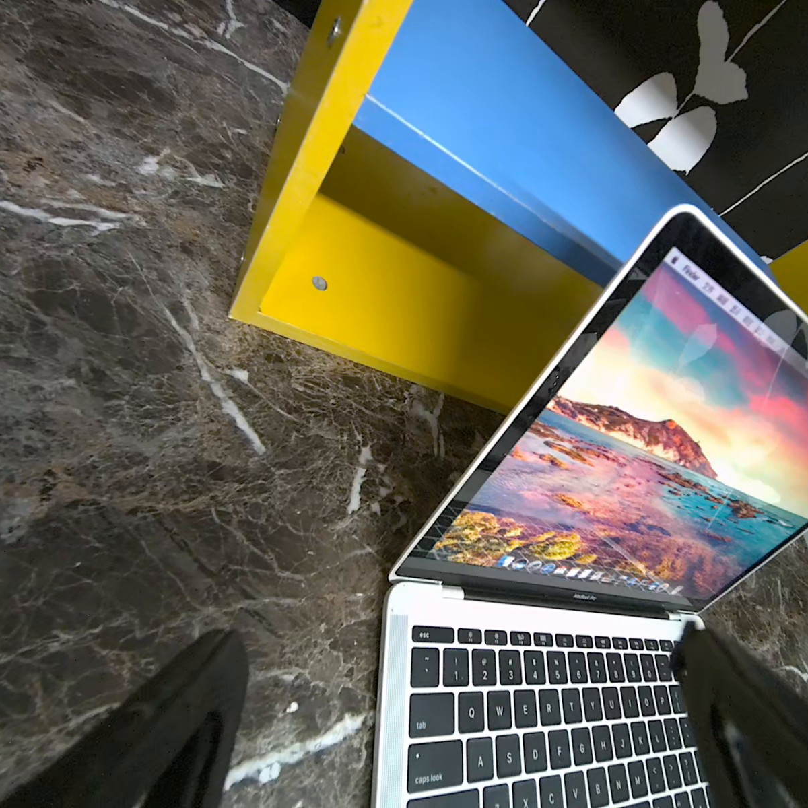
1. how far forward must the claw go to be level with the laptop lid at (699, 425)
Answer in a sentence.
The forward distance from the fingertips along the approach axis to the laptop lid at (699, 425) is 121 mm.
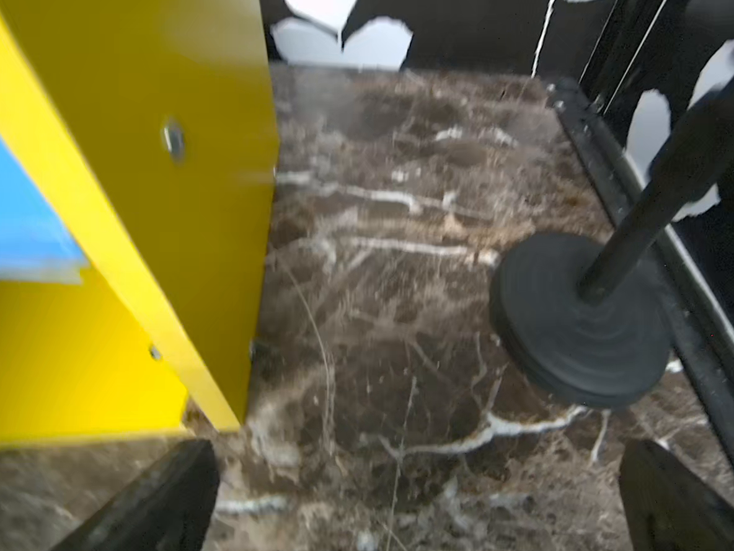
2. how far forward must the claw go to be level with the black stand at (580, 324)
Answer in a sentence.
The forward distance from the fingertips along the approach axis to the black stand at (580, 324) is 127 mm.
